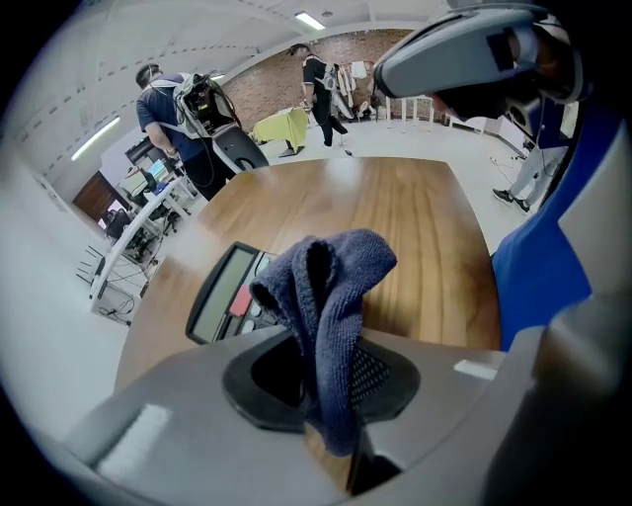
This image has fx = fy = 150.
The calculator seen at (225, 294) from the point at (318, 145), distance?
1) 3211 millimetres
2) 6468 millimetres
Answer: 1
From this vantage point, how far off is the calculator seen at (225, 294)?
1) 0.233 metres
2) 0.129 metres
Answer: 2
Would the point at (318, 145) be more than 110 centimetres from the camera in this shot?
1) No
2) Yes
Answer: 2
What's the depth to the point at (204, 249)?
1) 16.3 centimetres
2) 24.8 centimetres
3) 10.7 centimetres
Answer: 2
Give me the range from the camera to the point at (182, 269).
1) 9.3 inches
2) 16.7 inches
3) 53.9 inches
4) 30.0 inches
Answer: 1
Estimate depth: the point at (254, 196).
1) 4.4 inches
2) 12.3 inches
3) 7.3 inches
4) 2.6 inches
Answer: 2
